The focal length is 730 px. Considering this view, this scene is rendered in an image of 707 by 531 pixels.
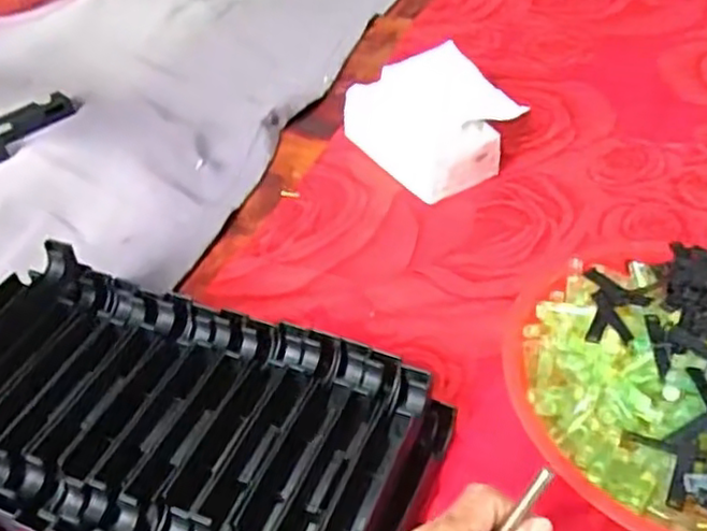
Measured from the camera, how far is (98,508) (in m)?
0.449

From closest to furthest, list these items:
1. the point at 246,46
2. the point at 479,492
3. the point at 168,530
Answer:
the point at 479,492 < the point at 168,530 < the point at 246,46

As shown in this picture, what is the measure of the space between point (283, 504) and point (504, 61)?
2.256 feet

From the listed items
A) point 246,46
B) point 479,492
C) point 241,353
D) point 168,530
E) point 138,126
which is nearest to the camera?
point 479,492

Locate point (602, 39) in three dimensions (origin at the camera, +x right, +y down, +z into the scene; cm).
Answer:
(33.6, -30.6, 98.7)

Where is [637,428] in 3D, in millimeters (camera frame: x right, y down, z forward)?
(179, 103, 461)

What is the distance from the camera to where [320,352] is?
52.6 cm

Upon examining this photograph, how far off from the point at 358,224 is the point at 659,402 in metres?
0.339

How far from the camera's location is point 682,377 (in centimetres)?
45.1

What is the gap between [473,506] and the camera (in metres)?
0.346

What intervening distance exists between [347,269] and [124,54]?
607mm

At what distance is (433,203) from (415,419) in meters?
0.300

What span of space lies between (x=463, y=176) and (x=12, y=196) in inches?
18.78

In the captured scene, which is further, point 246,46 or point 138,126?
point 246,46

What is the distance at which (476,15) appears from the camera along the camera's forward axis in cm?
108.5

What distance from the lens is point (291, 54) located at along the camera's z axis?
1032 mm

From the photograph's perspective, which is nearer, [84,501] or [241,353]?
[84,501]

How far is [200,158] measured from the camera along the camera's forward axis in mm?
811

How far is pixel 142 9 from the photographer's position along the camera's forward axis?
46.73 inches

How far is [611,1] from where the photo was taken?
1100mm

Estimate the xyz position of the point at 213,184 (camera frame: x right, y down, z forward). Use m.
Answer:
(-0.149, -0.086, 0.776)

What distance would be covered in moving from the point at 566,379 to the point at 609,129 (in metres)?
0.435

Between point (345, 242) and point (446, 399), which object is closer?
point (446, 399)
